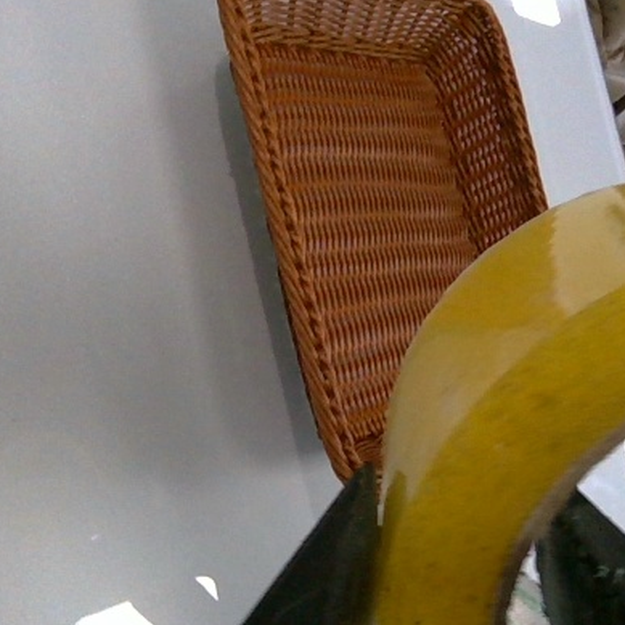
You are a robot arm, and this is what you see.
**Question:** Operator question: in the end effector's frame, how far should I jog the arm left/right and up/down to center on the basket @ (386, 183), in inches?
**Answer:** left by 0.7 inches and down by 2.2 inches

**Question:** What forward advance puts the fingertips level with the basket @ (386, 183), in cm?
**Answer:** 38.9 centimetres

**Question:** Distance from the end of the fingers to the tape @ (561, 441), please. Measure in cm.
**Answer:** 3.3 centimetres

